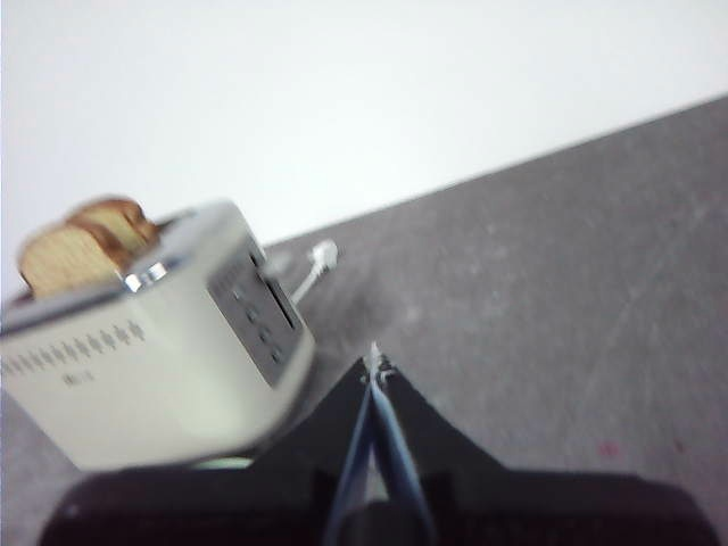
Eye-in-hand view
Sideways distance, fingertips to the toaster in centimeters? Digits only. Use signs: + is right. -14
Sideways distance, fingertips to the bread at [74, 255] in centimeters? Digits only. Use signs: + is right. -24
If the hand keeps moving straight where it points, how far until the fingertips are level with the bread at [74, 255] in centimeters? Digits only. 28
